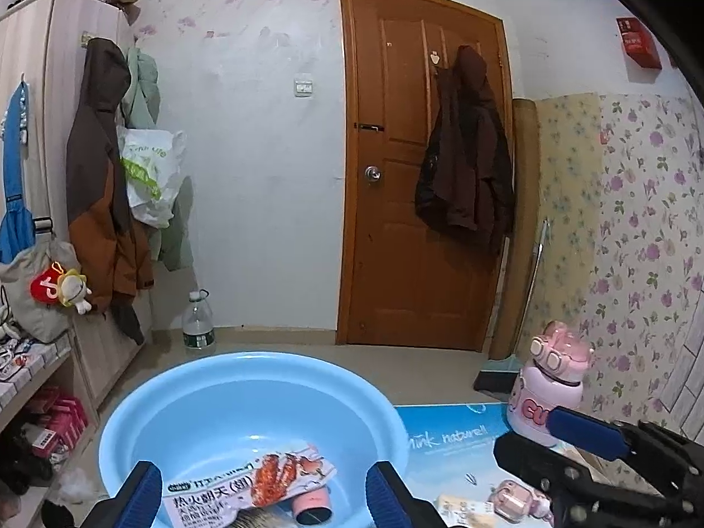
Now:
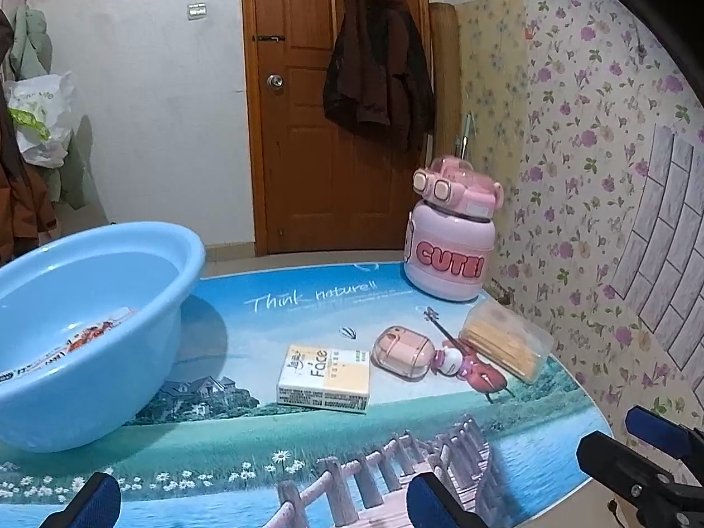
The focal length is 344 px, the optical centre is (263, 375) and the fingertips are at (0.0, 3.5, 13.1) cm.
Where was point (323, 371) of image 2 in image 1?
[466, 520]
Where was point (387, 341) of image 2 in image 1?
[504, 494]
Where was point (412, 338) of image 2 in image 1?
[521, 492]
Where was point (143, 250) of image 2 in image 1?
[332, 396]
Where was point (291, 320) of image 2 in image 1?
[428, 463]
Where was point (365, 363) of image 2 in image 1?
[491, 513]
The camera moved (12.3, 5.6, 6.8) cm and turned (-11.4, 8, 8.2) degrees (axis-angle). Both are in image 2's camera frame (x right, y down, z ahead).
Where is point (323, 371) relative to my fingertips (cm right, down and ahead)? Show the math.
In image 1: (466, 520)
Lens distortion: too large to triangulate
Depth by eye ≈ 23.9 cm
Right of the camera = (x − centre x) × depth / focal length = (323 − 263) × 23.9 / 344 = 4.2 cm
Down from the camera = (y − centre y) × depth / focal length = (371 − 375) × 23.9 / 344 = -0.3 cm
Offset = (right, down, depth) − fingertips = (4.2, -0.3, 23.9) − (0.0, 3.5, 13.1) = (4.2, -3.8, 10.8) cm
Between the fingers? no
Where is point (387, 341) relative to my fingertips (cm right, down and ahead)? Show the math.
In image 1: (504, 494)
Lens distortion: too large to triangulate
Depth by eye ≈ 26.1 cm
Right of the camera ≈ 10.0 cm
Down from the camera ≈ -2.7 cm
Offset = (right, down, depth) − fingertips = (10.0, -2.7, 26.1) − (0.0, 3.5, 13.1) = (10.0, -6.2, 13.0) cm
Between the fingers? no
